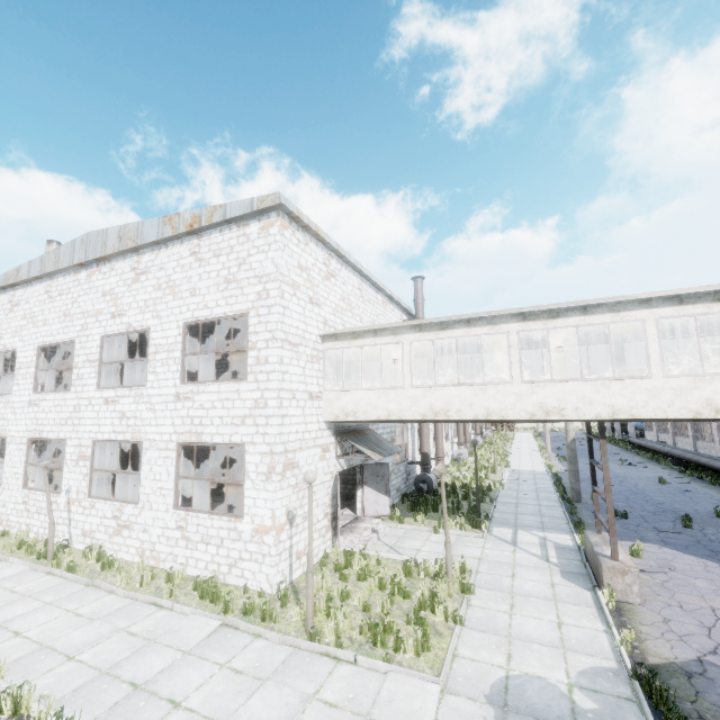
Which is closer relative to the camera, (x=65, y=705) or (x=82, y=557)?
(x=65, y=705)

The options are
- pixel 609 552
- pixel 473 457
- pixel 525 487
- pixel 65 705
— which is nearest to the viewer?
pixel 65 705

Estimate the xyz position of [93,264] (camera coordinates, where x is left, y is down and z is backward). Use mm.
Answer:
(10982, -3924, -14859)

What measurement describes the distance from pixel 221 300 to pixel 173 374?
119 inches

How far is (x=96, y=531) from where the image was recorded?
42.1 feet

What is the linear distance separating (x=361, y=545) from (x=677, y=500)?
17321mm

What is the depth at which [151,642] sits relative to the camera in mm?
7672

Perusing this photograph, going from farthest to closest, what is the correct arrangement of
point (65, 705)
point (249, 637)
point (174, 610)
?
point (174, 610) → point (249, 637) → point (65, 705)

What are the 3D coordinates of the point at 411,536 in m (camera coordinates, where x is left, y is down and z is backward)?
(-1.97, 6.79, -13.88)

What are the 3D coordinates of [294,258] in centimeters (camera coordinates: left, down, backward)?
(213, -330, -1166)

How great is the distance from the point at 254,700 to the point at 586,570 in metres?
9.69

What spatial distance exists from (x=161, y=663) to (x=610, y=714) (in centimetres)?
797

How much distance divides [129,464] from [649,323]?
28.9 metres

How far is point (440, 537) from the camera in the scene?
1370 centimetres

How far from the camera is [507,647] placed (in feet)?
24.1

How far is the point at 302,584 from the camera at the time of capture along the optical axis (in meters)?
10.1

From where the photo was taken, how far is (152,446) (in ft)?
40.0

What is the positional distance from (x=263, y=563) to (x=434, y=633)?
4739mm

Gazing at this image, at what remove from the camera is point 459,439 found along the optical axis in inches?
1305

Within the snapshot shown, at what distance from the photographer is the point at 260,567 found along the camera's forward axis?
9.88 metres

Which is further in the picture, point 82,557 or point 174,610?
point 82,557

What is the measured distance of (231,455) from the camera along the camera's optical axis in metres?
22.5

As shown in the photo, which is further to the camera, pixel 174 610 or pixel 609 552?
pixel 609 552
